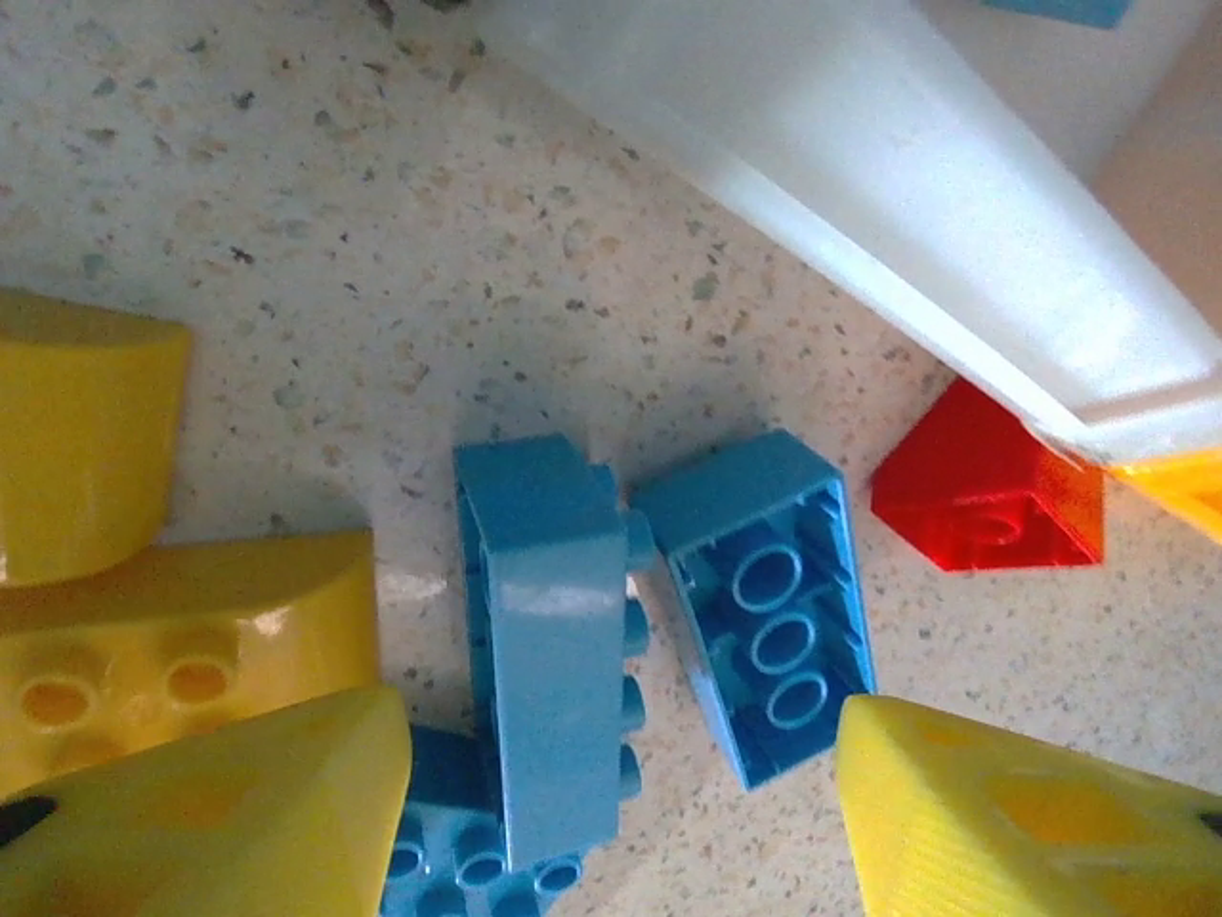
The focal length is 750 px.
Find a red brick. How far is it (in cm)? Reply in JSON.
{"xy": [993, 501], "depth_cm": 13.9}
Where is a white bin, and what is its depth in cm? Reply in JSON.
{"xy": [917, 172], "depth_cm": 8.0}
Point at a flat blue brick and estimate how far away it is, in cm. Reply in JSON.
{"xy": [755, 633], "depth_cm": 12.9}
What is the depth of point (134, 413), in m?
0.093
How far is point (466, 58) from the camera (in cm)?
9.7
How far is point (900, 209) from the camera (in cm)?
8.4
